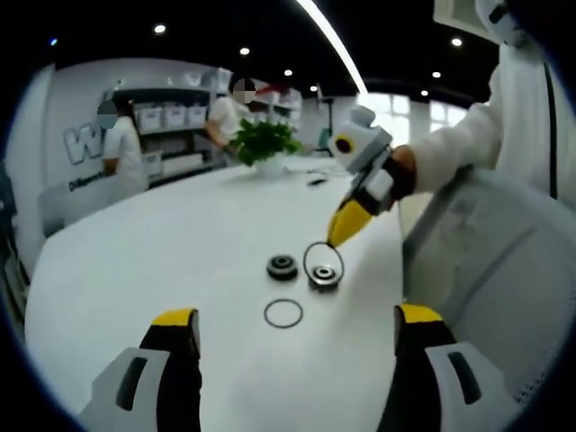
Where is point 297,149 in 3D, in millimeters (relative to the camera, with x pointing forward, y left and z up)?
(882, -23, 345)

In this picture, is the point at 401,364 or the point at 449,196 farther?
the point at 449,196

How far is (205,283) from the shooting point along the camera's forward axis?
0.240m

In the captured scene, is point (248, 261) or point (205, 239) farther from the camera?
point (205, 239)

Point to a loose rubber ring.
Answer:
(265, 313)

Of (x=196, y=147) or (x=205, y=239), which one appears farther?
(x=196, y=147)

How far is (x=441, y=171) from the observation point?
21.8 cm

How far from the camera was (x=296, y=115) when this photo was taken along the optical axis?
4340 millimetres

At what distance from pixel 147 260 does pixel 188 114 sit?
2.293 metres

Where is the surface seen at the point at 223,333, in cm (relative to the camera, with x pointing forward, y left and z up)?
(16.9, 7.3, -11.9)

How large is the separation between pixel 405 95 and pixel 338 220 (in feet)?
18.601

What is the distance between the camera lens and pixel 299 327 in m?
0.182

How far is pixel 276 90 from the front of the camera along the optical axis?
3.619 metres

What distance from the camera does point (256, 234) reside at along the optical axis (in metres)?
0.379

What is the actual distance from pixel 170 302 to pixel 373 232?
1.273ft

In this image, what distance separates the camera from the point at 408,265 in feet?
1.000

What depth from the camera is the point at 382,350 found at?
0.144m

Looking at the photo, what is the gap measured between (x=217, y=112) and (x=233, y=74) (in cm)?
239.0
